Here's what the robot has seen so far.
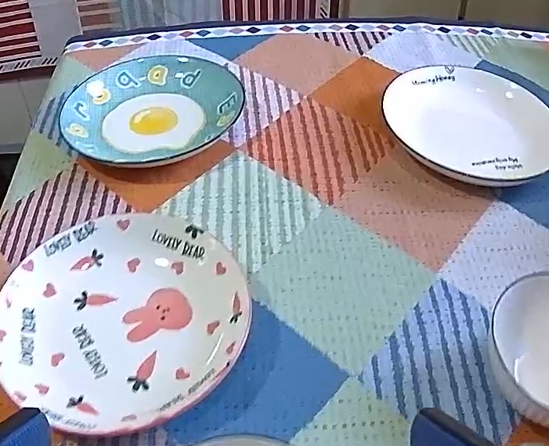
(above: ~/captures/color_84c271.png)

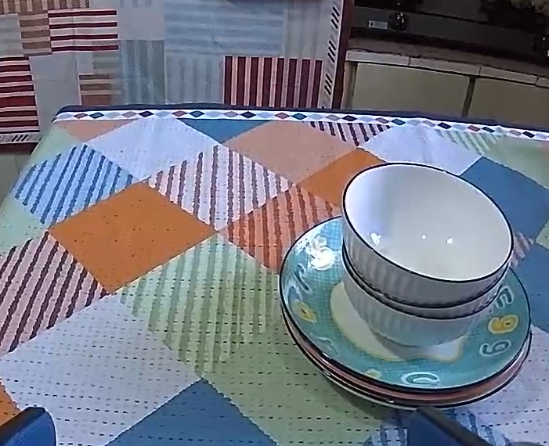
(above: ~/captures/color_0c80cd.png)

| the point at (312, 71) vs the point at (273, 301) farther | The point at (312, 71). |
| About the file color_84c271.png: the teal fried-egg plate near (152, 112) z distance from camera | 63.9 cm. |
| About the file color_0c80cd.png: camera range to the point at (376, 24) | 149.1 cm. |
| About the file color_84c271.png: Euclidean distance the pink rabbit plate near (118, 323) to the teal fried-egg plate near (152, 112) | 28.2 cm. |
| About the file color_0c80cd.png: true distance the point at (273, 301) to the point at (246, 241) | 8.5 cm. |
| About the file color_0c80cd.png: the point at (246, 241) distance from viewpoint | 55.8 cm. |
